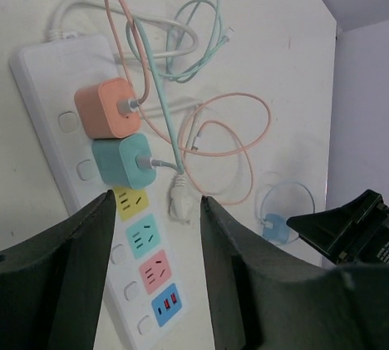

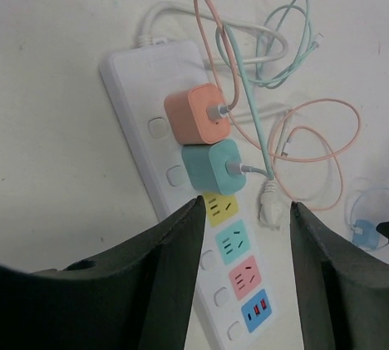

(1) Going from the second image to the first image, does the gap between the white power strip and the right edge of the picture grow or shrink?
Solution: Grow
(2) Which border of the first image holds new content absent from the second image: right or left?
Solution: Right
